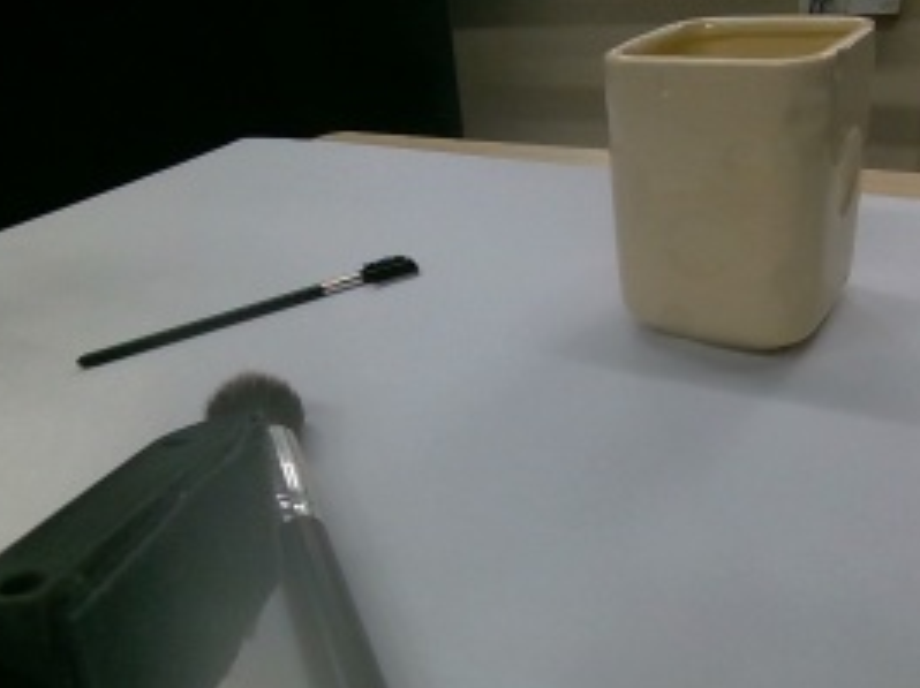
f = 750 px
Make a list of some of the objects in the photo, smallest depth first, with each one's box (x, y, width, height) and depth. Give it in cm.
beige ceramic cup: [605, 17, 270, 332]; 24.5 cm
thin black eyebrow brush: [76, 256, 342, 114]; 39.1 cm

